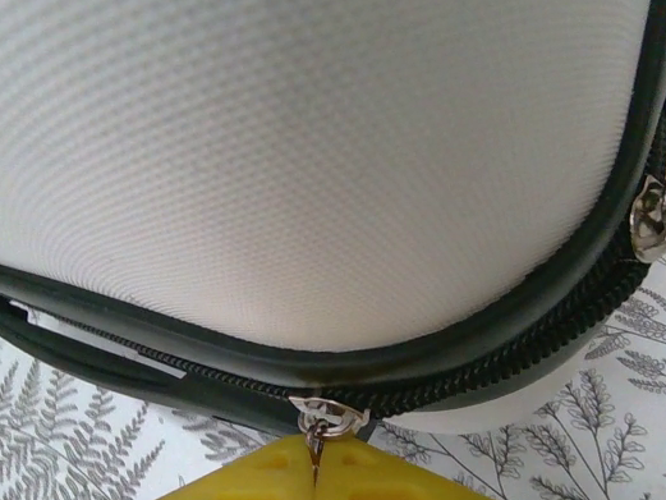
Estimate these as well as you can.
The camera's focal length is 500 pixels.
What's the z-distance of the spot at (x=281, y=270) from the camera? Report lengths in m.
0.065m
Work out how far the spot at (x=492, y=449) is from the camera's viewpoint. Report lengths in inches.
6.7in
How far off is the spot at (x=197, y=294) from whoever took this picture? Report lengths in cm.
7.2cm
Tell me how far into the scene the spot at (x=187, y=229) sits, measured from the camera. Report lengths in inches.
2.4in
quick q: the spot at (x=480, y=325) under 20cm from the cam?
Yes
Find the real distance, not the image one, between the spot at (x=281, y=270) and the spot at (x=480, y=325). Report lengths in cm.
3.3cm
